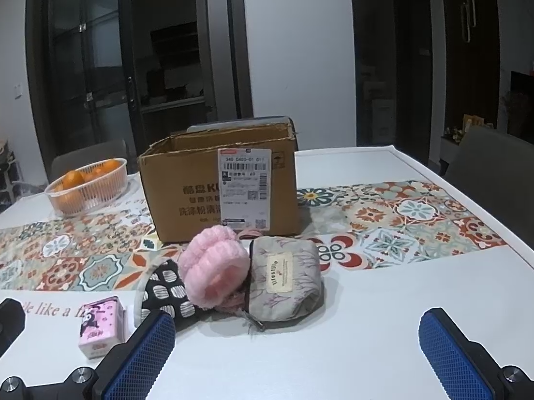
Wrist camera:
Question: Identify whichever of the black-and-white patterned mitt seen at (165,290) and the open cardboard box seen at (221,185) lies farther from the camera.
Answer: open cardboard box

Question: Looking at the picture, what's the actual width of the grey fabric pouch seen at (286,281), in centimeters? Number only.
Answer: 7.6

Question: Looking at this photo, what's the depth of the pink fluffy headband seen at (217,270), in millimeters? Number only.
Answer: 279

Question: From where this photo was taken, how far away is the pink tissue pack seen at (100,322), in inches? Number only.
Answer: 10.5

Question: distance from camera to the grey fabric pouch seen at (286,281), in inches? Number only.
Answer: 12.2

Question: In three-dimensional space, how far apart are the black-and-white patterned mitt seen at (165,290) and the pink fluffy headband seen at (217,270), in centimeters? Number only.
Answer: 7.3

